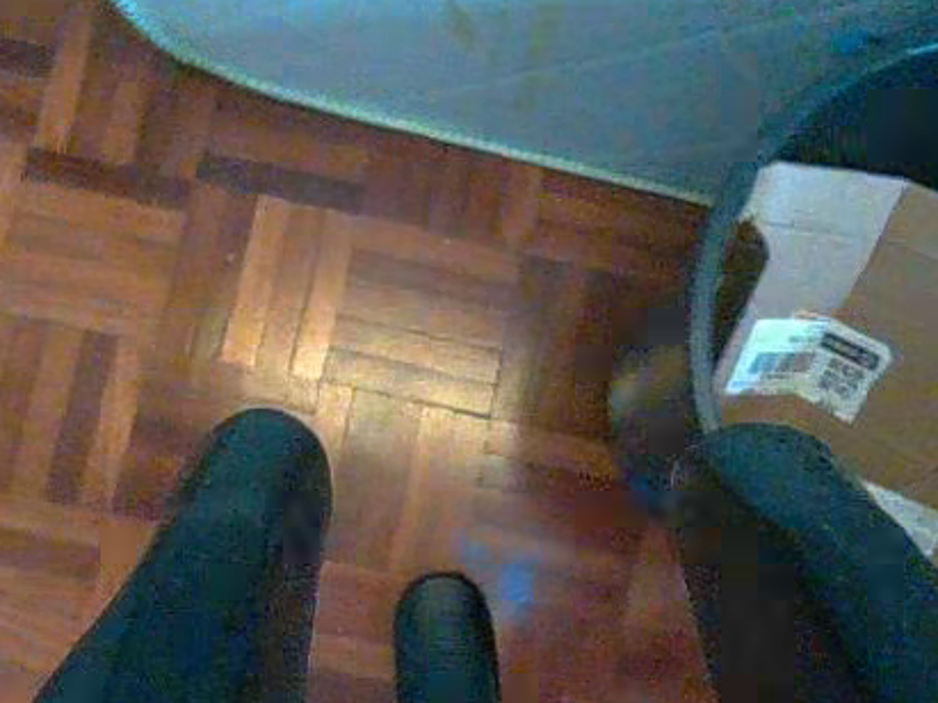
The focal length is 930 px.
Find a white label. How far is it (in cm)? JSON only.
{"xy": [822, 361], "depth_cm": 54.5}
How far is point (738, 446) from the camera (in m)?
0.096
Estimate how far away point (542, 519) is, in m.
0.670
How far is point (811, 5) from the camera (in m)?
0.436
